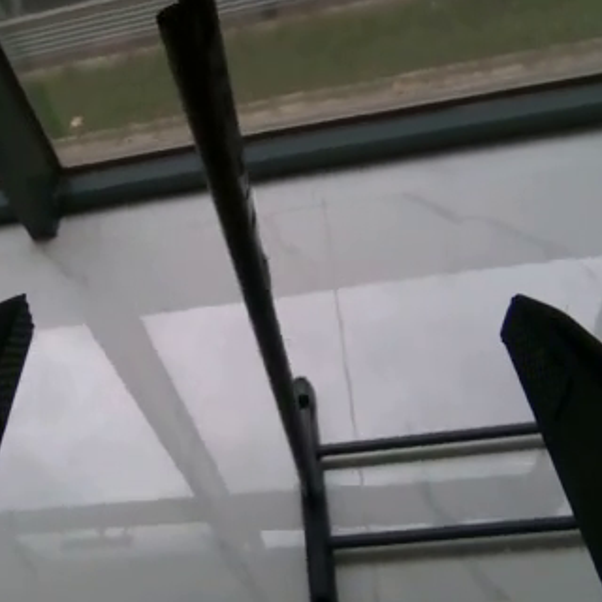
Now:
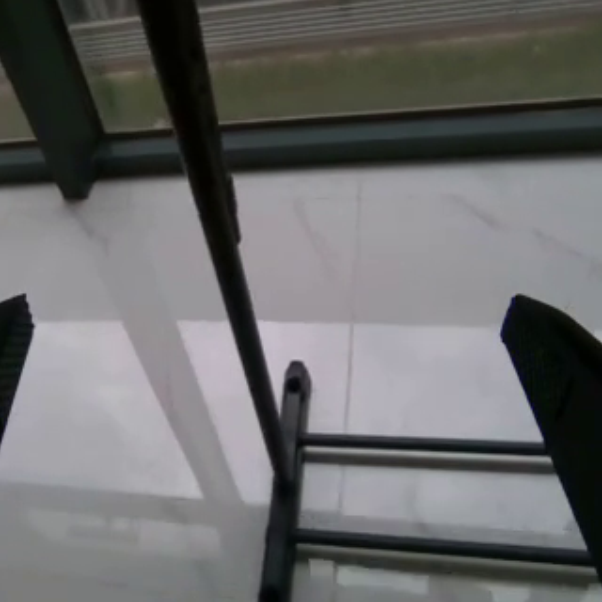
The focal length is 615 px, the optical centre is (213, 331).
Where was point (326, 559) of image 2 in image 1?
[362, 560]
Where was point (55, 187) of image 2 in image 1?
[21, 228]
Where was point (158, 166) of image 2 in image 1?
[121, 196]
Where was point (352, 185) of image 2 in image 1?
[314, 193]
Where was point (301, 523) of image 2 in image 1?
[334, 530]
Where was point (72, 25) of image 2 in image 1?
[18, 68]
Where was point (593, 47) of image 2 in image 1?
[518, 41]
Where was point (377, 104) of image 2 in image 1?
[325, 112]
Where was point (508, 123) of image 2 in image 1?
[450, 118]
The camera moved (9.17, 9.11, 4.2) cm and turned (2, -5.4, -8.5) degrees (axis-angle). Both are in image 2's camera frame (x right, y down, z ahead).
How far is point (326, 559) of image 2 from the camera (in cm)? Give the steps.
Same point in image 1: (362, 560)
Lens distortion: small
With the camera's turn undone = (362, 560) rotated by (-2, 5.4, 8.5) degrees = (388, 616)
Parallax in x = 388 - 326 = 62 px
Pixels from centre = 388 - 213 = 175 px
Depth = (focal length * move right - pixels from centre * move ahead) / parallax = (615 * 9.17 - 175 * 4.2) / 62 = (5639.55 - 735) / 62 = 4904.55 / 62 = 79.1 cm
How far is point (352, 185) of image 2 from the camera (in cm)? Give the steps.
Same point in image 1: (314, 193)
Lens distortion: small
With the camera's turn undone = (314, 193) rotated by (-2, 5.4, 8.5) degrees = (392, 234)
Parallax in y = 234 - 185 = 49 px
Pixels from centre = 234 - 331 = -97 px
Depth = (focal length * move down - pixels from centre * move ahead) / parallax = (615 * 9.11 - (-97) * 4.2) / 49 = (5602.65 - (-407.4)) / 49 = 6010.05 / 49 = 122.7 cm
